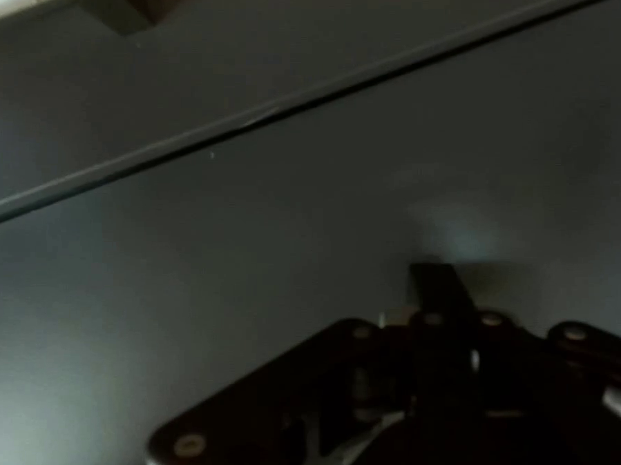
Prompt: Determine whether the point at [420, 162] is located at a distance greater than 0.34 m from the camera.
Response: No.

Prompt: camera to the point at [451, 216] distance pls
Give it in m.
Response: 0.177 m.

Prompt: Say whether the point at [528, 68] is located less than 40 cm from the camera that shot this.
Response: Yes.

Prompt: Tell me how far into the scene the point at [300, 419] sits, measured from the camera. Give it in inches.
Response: 3.9 in.

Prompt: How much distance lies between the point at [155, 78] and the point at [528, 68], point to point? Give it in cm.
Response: 12.8 cm.

